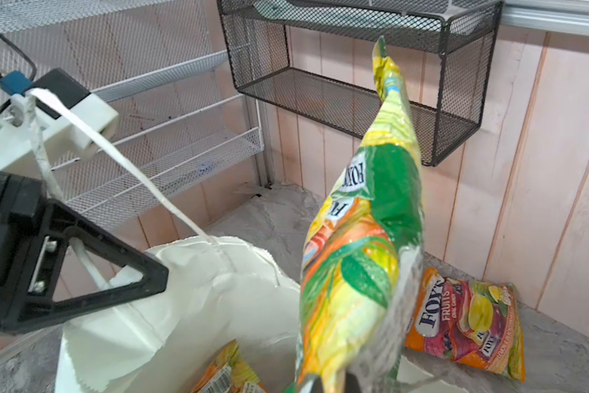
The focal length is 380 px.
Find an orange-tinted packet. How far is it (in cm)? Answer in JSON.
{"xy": [467, 326], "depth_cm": 48.3}
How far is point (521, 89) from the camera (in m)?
0.441
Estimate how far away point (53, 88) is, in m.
0.237
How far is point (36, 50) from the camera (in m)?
0.491
